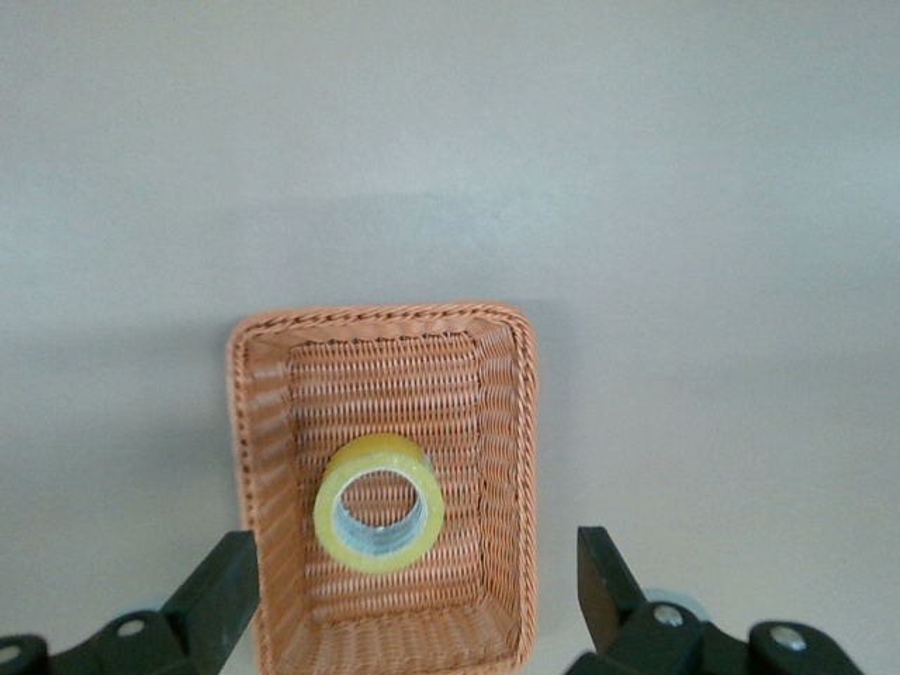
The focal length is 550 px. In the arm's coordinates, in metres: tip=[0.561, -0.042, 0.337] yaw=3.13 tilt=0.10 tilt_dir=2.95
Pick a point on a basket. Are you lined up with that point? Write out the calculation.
Basket: pixel (442, 376)
Spot straight below the gripper: (402, 358)
Gap right in the image ≈ 0.036 m
Gap up in the image ≈ -0.018 m
Image right, in the arm's axes = (cos(yaw), sin(yaw)) = (cos(3.13), sin(3.13)) = (-1.000, 0.012)
Image up, in the arm's axes = (-sin(yaw), cos(yaw)) = (-0.012, -1.000)
Move = gap right × image right + gap up × image up = 0.036 × (-1.000, 0.012) + (-0.018) × (-0.012, -1.000) = (-0.036, 0.018) m
New position = tip + move = (0.561, -0.042) + (-0.036, 0.018) = (0.525, -0.024) m
Length of the move = √((-0.036)² + 0.018²) = 0.040 m
Lined up (within 0.02 m)? 0.040 ≥ 0.02, so no
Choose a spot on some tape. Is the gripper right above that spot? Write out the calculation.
Tape: pixel (370, 549)
Spot straight below the gripper: (402, 358)
Gap right in the image ≈ -0.031 m
Gap up in the image ≈ -0.164 m
Image right, in the arm's axes = (cos(yaw), sin(yaw)) = (cos(3.13), sin(3.13)) = (-1.000, 0.012)
Image up, in the arm's axes = (-sin(yaw), cos(yaw)) = (-0.012, -1.000)
Move = gap right × image right + gap up × image up = -0.031 × (-1.000, 0.012) + (-0.164) × (-0.012, -1.000) = (0.033, 0.164) m
New position = tip + move = (0.561, -0.042) + (0.033, 0.164) = (0.594, 0.122) m
Length of the move = √(0.033² + 0.164²) = 0.167 m
Lined up (within 0.02 m)? 0.167 ≥ 0.02, so no
